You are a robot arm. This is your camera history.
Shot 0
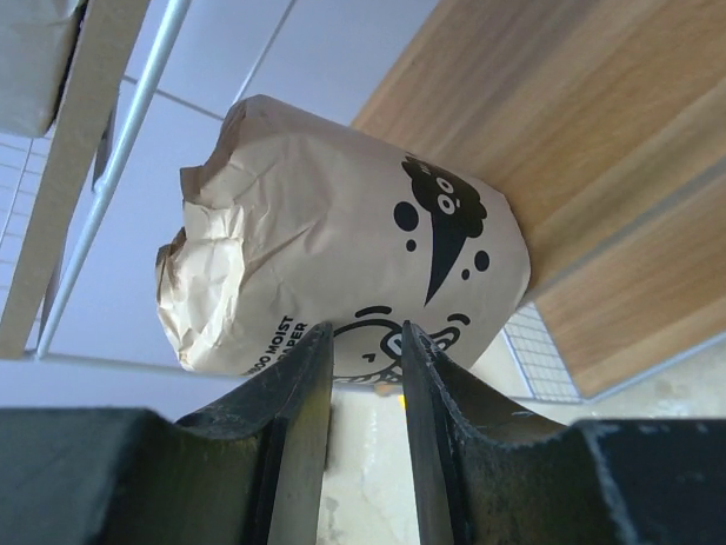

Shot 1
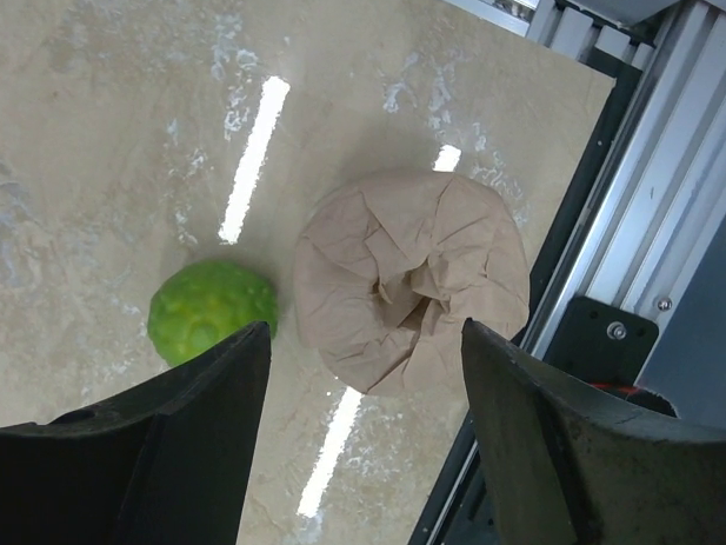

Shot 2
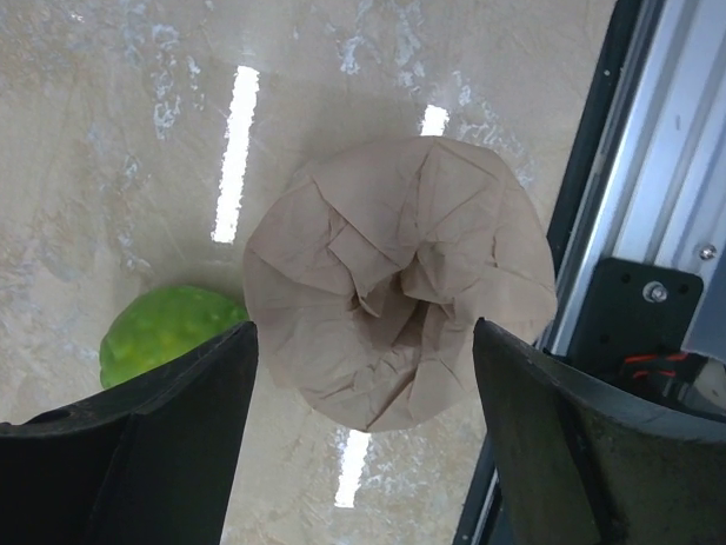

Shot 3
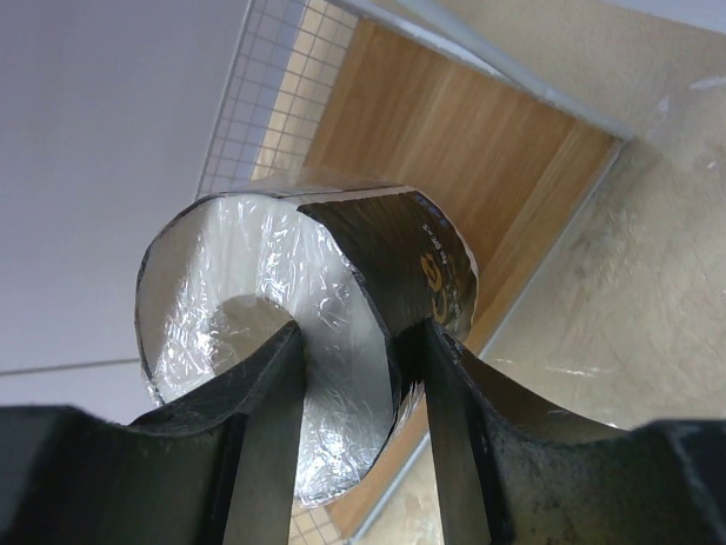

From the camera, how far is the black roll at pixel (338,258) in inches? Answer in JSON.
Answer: {"result_in": 4.8}
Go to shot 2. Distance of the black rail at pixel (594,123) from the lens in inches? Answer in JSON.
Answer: {"result_in": 10.4}
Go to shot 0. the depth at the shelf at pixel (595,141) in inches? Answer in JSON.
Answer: {"result_in": 6.9}
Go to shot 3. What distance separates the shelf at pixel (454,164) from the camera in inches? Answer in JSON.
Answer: {"result_in": 9.6}
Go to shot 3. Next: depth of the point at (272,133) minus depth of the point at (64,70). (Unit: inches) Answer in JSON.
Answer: {"result_in": 3.0}
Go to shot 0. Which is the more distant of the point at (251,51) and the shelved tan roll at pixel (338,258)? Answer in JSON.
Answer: {"result": "point at (251,51)"}
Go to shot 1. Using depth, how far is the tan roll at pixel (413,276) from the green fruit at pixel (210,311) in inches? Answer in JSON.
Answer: {"result_in": 4.5}
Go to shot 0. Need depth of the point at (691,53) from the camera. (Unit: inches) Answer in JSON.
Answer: {"result_in": 6.0}
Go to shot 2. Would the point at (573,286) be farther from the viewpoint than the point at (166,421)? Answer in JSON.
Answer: {"result": true}
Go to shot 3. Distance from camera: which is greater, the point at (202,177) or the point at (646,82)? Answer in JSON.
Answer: {"result": "point at (202,177)"}
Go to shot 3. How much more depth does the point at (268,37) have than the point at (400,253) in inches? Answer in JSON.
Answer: {"result_in": 8.3}
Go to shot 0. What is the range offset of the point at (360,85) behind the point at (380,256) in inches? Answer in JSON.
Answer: {"result_in": 7.8}
